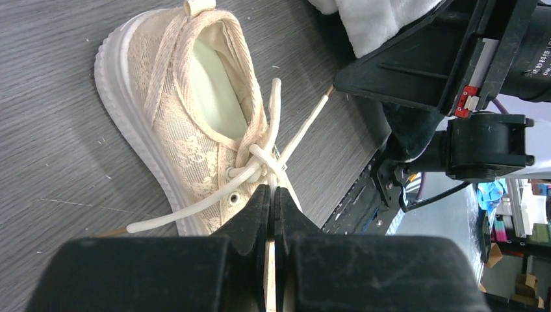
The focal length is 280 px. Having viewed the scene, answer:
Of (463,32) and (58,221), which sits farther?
(463,32)

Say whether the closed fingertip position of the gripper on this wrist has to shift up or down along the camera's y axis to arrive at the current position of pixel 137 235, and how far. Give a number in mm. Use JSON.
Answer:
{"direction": "down", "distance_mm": 34}

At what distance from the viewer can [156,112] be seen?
14.1 cm

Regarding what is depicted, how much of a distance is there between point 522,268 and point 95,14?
242.46 inches

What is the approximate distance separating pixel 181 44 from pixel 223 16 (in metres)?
0.026

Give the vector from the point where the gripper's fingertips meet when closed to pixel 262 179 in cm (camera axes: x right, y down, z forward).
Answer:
(-0.5, -0.5, 1.8)

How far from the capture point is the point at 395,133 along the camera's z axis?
0.333 m

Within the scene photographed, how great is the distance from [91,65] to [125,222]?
0.331ft

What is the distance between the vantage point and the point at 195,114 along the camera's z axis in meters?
0.144

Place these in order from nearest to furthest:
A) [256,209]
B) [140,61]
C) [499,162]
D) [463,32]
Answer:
1. [256,209]
2. [140,61]
3. [463,32]
4. [499,162]

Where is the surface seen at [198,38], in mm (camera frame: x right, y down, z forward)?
(-43, -67, 157)

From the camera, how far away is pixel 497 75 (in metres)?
0.169

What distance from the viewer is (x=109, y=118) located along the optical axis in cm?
17.8

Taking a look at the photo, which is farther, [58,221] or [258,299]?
[58,221]

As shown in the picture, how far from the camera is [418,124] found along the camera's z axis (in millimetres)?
323

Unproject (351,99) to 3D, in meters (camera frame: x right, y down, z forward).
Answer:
(0.099, -0.076, 0.368)

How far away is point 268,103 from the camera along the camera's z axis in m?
0.269

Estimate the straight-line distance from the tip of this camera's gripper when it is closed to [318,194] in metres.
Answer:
0.176

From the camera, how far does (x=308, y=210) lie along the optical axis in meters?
0.304

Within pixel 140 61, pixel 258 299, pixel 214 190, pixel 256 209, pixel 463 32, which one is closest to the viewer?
pixel 258 299

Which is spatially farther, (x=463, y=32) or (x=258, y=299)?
(x=463, y=32)

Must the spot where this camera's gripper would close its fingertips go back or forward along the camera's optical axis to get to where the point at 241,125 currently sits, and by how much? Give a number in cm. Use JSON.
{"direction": "forward", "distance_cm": 4.1}

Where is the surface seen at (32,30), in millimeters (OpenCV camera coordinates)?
(-134, -70, 154)

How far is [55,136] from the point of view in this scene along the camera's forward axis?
0.159 m

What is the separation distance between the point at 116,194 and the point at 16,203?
1.88 inches

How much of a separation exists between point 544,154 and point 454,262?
40.7 cm

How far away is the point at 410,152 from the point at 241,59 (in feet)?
0.861
